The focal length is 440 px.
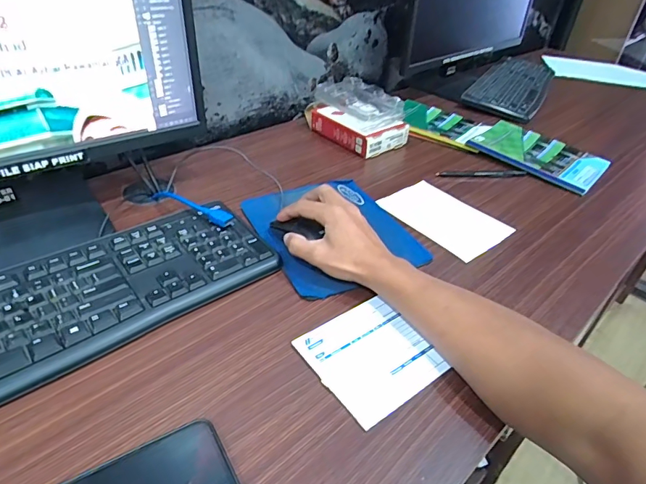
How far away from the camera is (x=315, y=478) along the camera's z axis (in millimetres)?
315

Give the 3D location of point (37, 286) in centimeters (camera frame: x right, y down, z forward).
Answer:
(-27.7, 4.3, 42.8)

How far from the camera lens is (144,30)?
499mm

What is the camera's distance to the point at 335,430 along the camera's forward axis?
1.135ft

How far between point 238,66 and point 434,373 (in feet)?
1.959

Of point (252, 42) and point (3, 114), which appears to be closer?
point (3, 114)

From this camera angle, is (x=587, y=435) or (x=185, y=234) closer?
(x=587, y=435)

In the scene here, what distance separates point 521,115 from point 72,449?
93.7 cm

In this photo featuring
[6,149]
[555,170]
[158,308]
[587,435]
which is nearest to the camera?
[587,435]

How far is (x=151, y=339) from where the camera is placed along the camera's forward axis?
1.312 ft

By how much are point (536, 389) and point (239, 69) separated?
2.162ft

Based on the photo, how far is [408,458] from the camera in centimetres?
33.0

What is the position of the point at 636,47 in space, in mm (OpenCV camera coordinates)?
(1264, -783, 1744)

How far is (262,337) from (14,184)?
0.429m

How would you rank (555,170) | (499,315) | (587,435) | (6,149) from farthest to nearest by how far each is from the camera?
(555,170) → (6,149) → (499,315) → (587,435)

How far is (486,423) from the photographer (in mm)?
356

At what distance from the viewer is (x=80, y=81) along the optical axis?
485 mm

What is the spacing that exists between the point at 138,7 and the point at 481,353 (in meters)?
0.498

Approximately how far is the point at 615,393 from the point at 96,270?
46.9cm

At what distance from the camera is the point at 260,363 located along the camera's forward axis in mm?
392

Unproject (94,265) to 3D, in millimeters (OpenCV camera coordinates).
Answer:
(-236, 25, 456)

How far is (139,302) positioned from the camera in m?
0.420

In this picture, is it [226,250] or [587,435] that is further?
[226,250]
